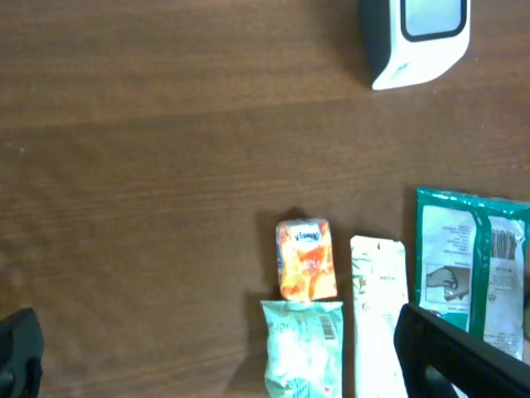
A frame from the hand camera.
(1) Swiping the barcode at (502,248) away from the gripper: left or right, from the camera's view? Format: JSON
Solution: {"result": "right"}
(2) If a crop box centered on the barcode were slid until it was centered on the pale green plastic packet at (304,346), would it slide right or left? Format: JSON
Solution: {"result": "left"}
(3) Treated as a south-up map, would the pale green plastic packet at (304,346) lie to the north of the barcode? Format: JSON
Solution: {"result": "yes"}
